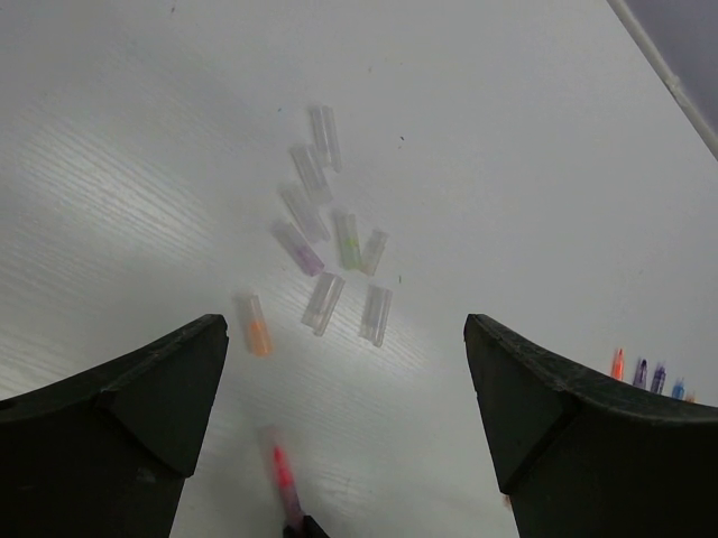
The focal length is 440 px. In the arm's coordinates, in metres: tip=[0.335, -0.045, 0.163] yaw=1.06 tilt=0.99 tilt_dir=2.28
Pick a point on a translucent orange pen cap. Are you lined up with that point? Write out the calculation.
Translucent orange pen cap: pixel (260, 341)
Where the gripper would land if it went straight down: (248, 303)
Error right in the image ≈ 0.008 m
Error up in the image ≈ -0.024 m
Image right, in the arm's axes = (cos(yaw), sin(yaw)) = (cos(1.06), sin(1.06)) = (0.489, 0.872)
Image up, in the arm's axes = (-sin(yaw), cos(yaw)) = (-0.872, 0.489)
Move = error right × image right + error up × image up = 0.008 × (0.489, 0.872) + (-0.024) × (-0.872, 0.489) = (0.025, -0.005) m
Target = tip + move = (0.335, -0.045) + (0.025, -0.005) = (0.360, -0.050) m
Distance to move = √(0.025² + (-0.005)²) = 0.025 m
Lined up (within 0.02 m)? 0.025 ≥ 0.02, so no
